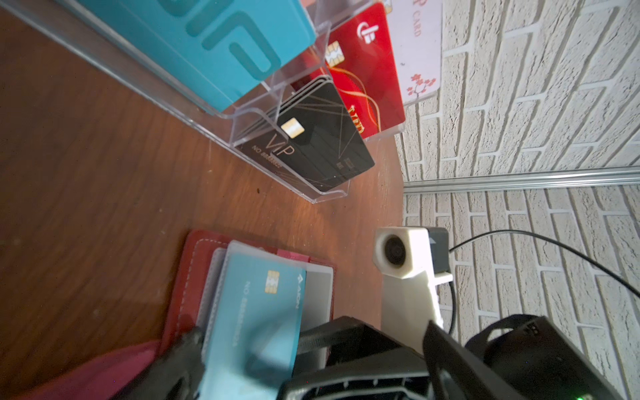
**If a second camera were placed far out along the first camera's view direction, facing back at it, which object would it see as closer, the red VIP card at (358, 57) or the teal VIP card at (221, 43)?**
the red VIP card

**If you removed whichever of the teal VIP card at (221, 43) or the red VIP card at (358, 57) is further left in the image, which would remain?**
the red VIP card

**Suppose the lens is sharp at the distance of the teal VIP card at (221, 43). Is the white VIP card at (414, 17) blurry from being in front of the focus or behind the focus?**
behind the focus

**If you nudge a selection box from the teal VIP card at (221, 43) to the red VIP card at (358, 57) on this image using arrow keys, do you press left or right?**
right

